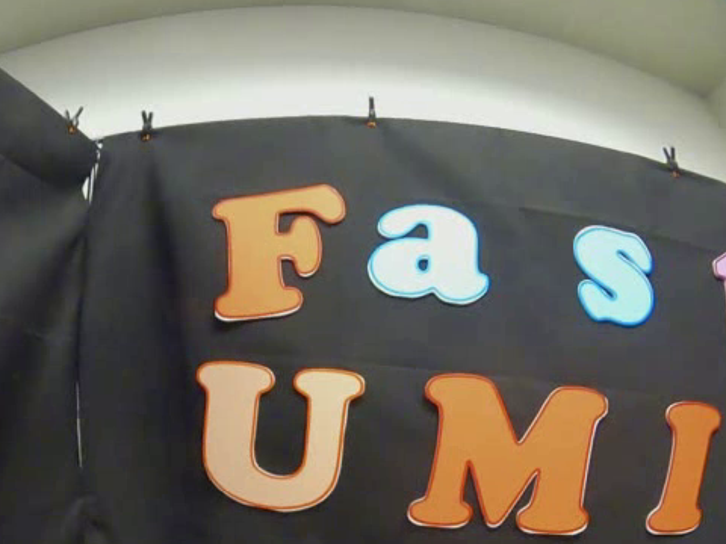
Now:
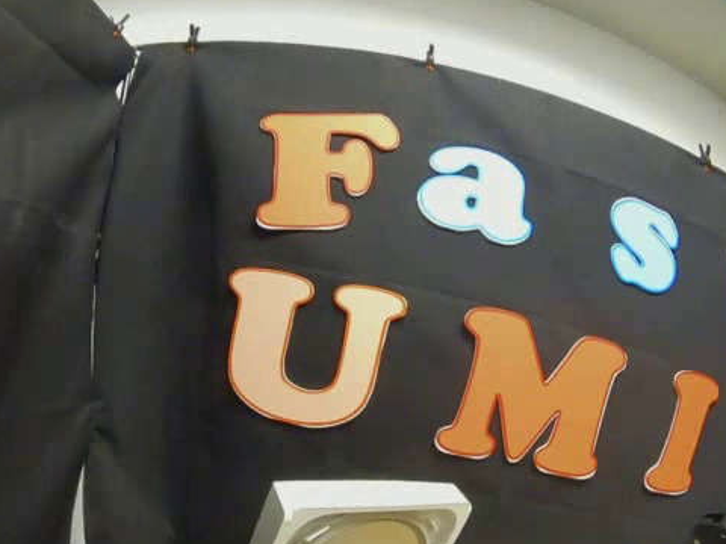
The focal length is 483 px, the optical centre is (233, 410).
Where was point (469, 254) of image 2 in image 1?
[425, 320]
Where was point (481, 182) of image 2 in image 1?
[432, 240]
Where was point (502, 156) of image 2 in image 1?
[452, 208]
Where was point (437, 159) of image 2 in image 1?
[386, 223]
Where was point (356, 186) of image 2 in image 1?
[306, 266]
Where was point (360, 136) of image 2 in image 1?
[307, 212]
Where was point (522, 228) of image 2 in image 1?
[478, 284]
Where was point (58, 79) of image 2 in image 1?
[16, 187]
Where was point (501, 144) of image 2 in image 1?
[450, 195]
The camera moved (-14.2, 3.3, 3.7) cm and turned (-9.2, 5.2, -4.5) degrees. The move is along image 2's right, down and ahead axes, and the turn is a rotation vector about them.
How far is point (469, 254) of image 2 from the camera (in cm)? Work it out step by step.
Match in image 1: (425, 320)
Lens distortion: too large to triangulate
Depth: about 79.4 cm
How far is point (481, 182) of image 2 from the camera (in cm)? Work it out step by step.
Match in image 1: (432, 240)
Lens distortion: too large to triangulate
Depth: about 77.1 cm
